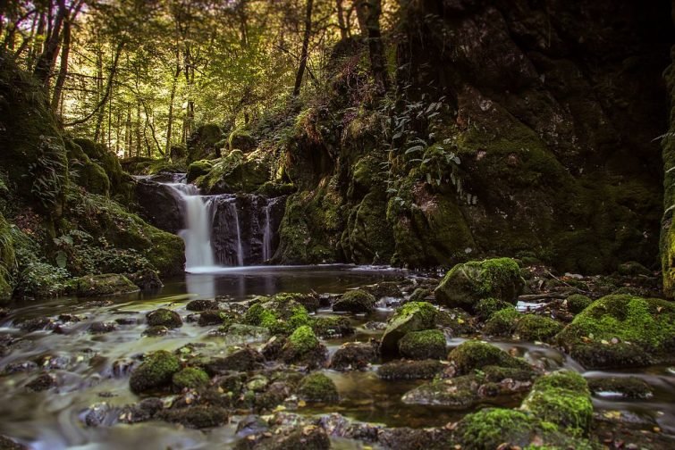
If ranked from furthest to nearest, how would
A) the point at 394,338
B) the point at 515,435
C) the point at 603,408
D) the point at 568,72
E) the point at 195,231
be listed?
the point at 195,231
the point at 568,72
the point at 394,338
the point at 603,408
the point at 515,435

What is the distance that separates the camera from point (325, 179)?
16250 mm

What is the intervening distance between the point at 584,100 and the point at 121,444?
36.5 feet

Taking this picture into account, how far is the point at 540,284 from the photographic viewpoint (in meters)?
7.92

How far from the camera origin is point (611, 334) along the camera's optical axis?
461 cm

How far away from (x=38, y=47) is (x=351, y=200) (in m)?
10.0

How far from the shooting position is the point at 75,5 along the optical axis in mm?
3186

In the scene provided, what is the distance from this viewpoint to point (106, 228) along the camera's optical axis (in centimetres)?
1180

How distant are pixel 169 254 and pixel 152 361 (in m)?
9.11

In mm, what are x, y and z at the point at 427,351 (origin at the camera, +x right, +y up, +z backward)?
(949, -1330, -4551)

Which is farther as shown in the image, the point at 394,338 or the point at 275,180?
the point at 275,180

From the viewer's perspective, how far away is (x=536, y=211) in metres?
9.98

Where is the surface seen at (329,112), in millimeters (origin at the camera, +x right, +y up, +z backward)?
(-300, 4178, -16125)

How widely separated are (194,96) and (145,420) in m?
12.8

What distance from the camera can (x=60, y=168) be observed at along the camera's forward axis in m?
10.3

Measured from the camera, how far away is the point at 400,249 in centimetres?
1146

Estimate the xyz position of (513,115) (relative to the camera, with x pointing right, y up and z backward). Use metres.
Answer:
(4.33, 2.70, -10.66)

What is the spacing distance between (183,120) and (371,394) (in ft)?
95.6

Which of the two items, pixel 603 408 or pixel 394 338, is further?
pixel 394 338

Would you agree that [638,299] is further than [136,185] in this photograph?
No

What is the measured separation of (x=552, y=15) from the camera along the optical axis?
1002 cm

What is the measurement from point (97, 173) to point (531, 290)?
13.0 meters

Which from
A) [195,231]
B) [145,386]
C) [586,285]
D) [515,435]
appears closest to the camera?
[515,435]
